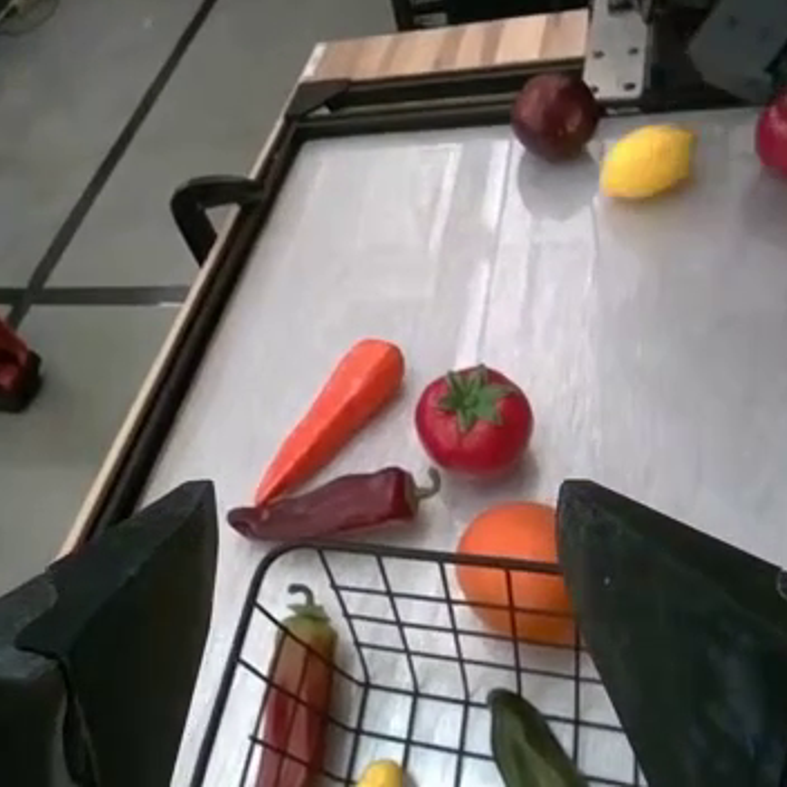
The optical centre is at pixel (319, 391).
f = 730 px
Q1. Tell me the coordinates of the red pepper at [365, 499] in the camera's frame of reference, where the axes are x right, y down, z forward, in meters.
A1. (0.028, 0.066, 0.442)

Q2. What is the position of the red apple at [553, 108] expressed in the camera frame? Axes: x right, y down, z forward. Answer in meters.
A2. (0.189, -0.229, 0.584)

